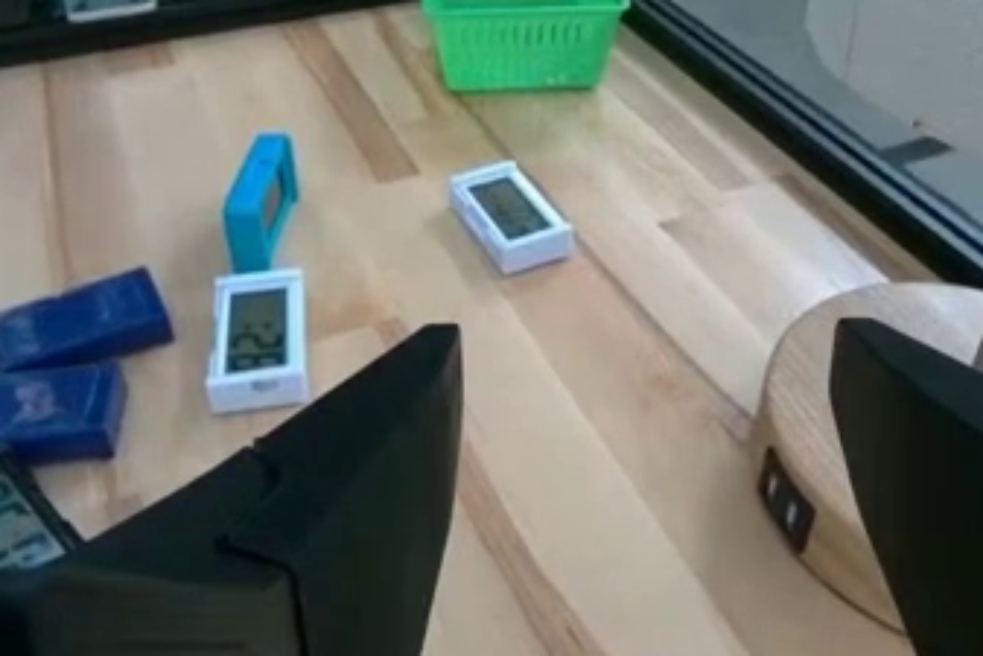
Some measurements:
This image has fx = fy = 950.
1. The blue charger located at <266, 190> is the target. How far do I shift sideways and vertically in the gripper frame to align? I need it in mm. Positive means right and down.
-148, 80
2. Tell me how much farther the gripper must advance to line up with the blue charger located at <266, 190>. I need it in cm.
29.5
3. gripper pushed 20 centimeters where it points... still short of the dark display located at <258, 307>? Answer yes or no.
yes
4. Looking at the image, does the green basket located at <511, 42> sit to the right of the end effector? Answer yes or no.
no
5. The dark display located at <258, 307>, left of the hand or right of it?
left
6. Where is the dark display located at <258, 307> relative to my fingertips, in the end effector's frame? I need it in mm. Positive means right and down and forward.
-139, 111, 243
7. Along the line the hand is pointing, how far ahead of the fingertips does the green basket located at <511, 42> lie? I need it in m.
0.436
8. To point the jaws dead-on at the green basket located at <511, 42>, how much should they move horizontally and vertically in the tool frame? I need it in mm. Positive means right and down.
-50, 41
